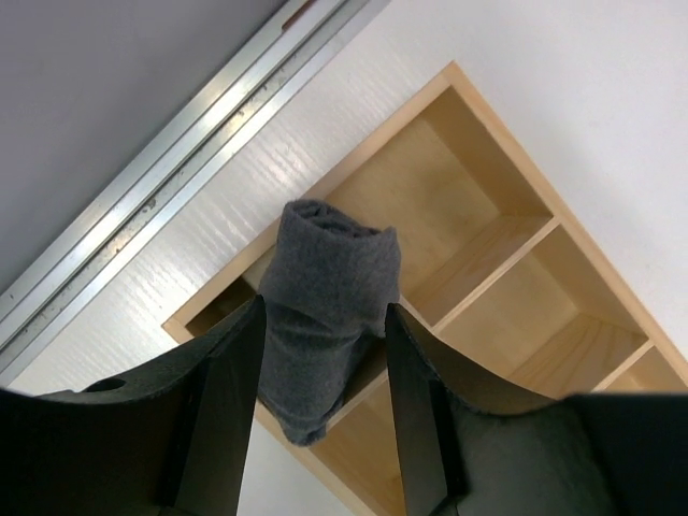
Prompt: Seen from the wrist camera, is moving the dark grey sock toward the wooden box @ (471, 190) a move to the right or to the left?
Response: right

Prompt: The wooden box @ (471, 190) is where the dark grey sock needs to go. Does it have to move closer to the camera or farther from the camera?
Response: farther

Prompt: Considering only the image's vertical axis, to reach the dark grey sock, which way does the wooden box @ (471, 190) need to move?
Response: down

